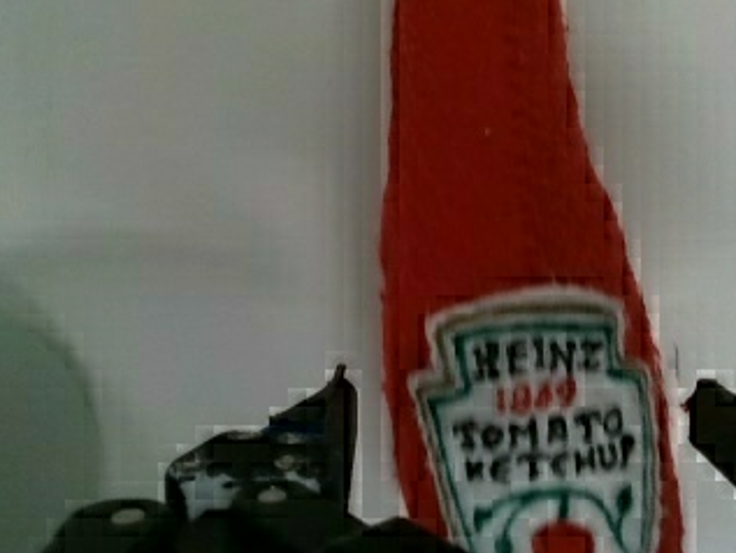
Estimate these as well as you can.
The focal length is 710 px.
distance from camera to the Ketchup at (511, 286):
16.5 cm
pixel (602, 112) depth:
20.2 cm
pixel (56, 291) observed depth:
19.2 cm
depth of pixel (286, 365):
19.3 cm
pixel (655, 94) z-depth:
20.2 cm
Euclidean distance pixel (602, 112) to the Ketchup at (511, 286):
7.0 cm
